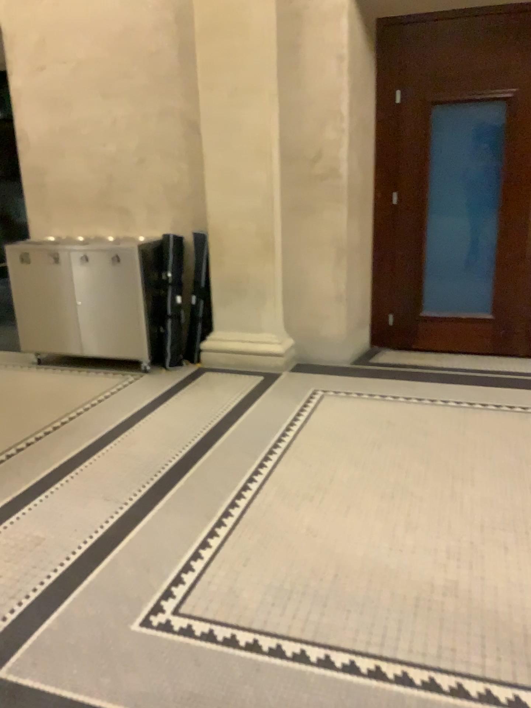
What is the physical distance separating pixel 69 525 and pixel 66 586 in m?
0.43

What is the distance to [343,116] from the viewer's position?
4336mm

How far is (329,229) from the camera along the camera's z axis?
4512mm

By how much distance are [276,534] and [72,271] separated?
296 cm

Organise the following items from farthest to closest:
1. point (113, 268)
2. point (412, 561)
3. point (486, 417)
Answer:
point (113, 268), point (486, 417), point (412, 561)

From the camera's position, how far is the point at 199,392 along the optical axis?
4.22 m

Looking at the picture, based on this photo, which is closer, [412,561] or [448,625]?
[448,625]

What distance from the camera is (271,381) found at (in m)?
4.40

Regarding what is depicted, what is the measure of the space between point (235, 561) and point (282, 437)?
3.93 ft

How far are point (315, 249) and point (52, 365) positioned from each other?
2.37m

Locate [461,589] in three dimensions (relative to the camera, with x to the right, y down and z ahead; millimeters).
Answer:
(715, 879, 2146)

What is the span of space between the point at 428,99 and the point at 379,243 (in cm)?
114

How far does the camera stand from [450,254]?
15.5 feet

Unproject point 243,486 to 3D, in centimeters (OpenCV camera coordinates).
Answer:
(-10, 69, 292)

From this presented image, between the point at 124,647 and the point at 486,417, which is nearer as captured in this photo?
the point at 124,647

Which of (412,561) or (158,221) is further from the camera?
(158,221)

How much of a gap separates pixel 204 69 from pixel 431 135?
1.78 m

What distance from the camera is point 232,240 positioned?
455 centimetres

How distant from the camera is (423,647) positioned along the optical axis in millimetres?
1886

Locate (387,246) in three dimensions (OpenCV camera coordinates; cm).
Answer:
(101, -82, 488)

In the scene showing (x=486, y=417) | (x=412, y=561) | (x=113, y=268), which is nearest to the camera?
(x=412, y=561)

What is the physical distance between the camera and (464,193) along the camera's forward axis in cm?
462

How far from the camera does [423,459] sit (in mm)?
3129
